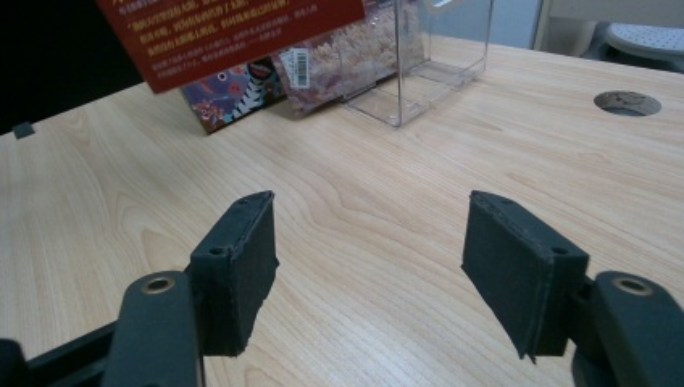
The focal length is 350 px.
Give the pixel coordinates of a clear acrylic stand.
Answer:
(436, 55)

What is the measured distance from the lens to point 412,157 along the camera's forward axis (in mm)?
301

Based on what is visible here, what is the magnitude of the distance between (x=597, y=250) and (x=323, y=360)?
171mm

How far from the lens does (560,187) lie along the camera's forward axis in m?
0.249

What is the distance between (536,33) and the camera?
1.371m

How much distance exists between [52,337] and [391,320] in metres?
0.207

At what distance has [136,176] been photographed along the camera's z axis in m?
0.339

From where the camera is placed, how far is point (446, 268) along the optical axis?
212 mm

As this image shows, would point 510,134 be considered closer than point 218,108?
Yes

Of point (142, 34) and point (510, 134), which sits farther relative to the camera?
point (510, 134)

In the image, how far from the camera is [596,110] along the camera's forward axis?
317mm

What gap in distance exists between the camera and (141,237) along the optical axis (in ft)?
0.890

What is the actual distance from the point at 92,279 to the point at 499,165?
1.027 feet

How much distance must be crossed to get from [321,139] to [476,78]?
198 millimetres

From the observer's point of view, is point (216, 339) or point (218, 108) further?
point (218, 108)

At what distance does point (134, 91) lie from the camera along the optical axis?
51.8 centimetres

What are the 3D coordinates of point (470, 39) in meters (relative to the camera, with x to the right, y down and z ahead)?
(0.134, -0.160, 0.363)

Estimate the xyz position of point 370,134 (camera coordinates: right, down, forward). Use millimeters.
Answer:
(28, -56, 337)
